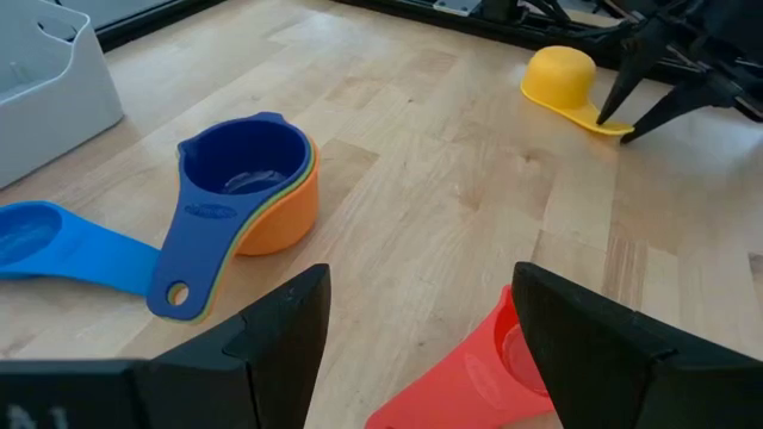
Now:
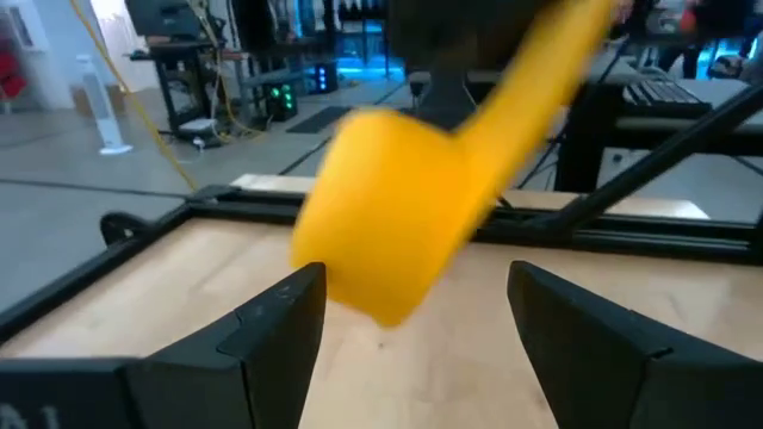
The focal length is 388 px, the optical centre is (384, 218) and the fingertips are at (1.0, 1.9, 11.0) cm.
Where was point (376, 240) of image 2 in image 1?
out of view
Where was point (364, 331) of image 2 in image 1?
[397, 87]
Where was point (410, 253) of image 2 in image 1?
out of view
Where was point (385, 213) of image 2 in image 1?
out of view
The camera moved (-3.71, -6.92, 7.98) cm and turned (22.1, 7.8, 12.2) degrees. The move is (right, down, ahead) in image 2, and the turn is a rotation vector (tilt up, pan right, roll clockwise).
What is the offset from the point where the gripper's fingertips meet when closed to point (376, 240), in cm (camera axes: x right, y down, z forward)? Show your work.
Match in image 1: out of view, so can't triangulate
Depth ~ 11.7 cm
Right of the camera = (x - centre x) * depth / focal length = (376 - 384) * 11.7 / 388 = -0.2 cm
Down from the camera = (y - centre y) * depth / focal length = (240 - 218) * 11.7 / 388 = 0.7 cm
Offset = (right, down, depth) - fingertips = (-0.2, 0.7, 11.7) - (1.0, 1.9, 11.0) = (-1.2, -1.2, 0.7) cm
Between the fingers? maybe
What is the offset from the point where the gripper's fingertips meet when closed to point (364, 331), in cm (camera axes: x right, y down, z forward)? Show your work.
Match in image 1: (397, 87)
Lens distortion: small
Corrected for the turn = (397, 87) rotated by (-22.1, -7.8, -12.2) degrees = (333, 246)
Parallax in y = 246 - 331 = -85 px
Pixels from centre = 246 - 218 = 28 px
Depth = (focal length * move down - pixels from centre * move ahead) / parallax = (388 * (-6.92) - 28 * 7.98) / (-85) = (-2684.96 - 223.44) / (-85) = -2908.4 / (-85) = 34.2 cm
Right of the camera = (x - centre x) * depth / focal length = (364 - 384) * 34.2 / 388 = -1.8 cm
Down from the camera = (y - centre y) * depth / focal length = (331 - 218) * 34.2 / 388 = 10.0 cm
Offset = (right, down, depth) - fingertips = (-1.8, 10.0, 34.2) - (1.0, 1.9, 11.0) = (-2.8, 8.1, 23.2) cm
Between the fingers? no
